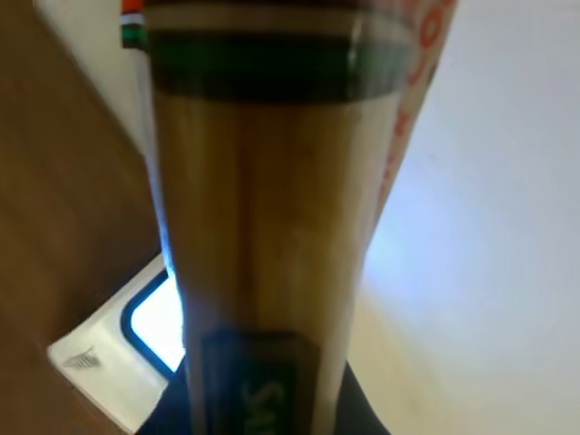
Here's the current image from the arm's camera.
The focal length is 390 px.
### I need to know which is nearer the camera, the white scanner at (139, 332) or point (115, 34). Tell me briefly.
Should be the white scanner at (139, 332).

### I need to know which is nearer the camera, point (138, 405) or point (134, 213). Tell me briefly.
Should be point (138, 405).

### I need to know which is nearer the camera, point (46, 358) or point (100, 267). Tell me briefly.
Should be point (46, 358).

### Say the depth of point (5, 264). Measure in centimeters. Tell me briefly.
It's roughly 23.6 centimetres from the lens.

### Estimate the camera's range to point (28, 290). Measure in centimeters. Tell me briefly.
That's 24.0 centimetres.

